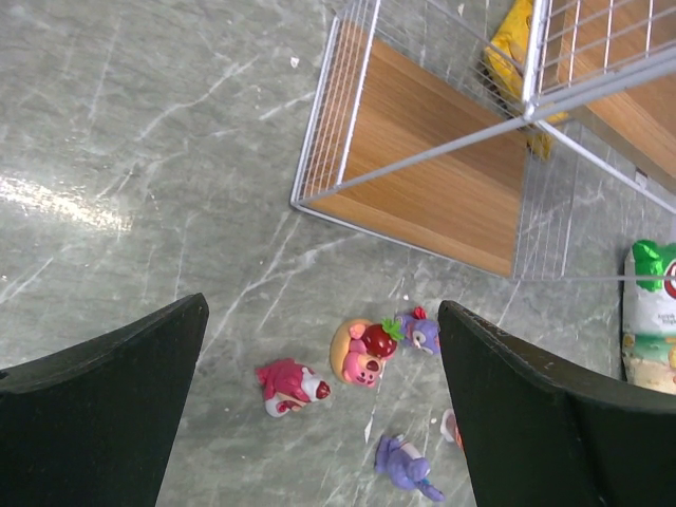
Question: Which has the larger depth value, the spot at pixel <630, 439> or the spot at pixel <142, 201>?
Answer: The spot at pixel <142, 201>.

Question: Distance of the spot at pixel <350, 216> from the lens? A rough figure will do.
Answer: About 39 centimetres.

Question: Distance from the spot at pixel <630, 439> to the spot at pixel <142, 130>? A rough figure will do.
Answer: About 35 centimetres.

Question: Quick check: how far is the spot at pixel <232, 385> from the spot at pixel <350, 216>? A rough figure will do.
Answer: About 18 centimetres.

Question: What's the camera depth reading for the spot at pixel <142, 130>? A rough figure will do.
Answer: About 32 centimetres.

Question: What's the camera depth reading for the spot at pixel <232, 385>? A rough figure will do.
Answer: About 35 centimetres.

